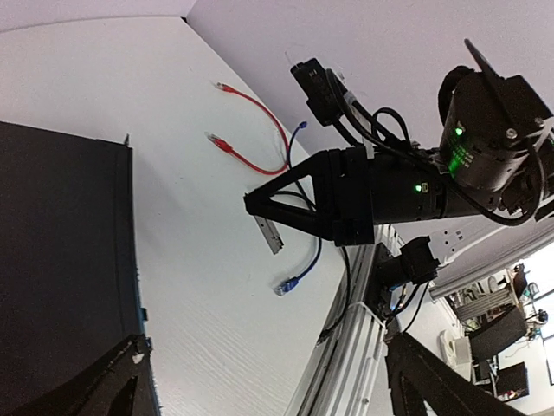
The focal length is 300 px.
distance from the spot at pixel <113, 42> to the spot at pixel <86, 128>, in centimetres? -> 23.1 cm
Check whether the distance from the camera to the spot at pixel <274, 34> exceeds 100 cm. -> no
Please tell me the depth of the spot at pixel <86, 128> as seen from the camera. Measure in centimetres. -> 33.3 cm
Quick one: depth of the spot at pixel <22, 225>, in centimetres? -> 19.5 cm
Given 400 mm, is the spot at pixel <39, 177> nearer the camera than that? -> yes
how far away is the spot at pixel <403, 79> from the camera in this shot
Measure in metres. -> 0.551 m
